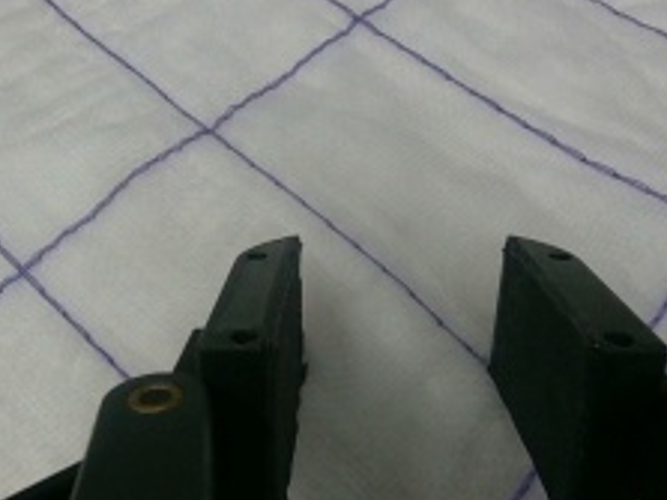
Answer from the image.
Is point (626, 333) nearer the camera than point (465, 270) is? Yes
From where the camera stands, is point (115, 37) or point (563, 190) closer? Point (563, 190)
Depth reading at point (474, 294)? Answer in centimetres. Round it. 12cm
